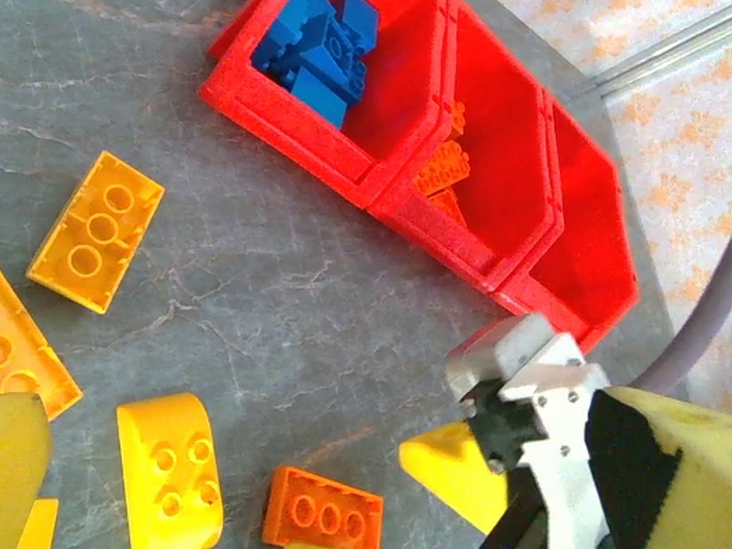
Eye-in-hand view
the yellow curved lego at column 442, row 458 lateral position vs fingertips: Right: 0.06 m
the yellow curved lego at column 442, row 458 along-axis distance ahead of gripper: 0.12 m
the yellow curved lego at column 442, row 458 up/down offset (gripper frame): Down: 0.15 m
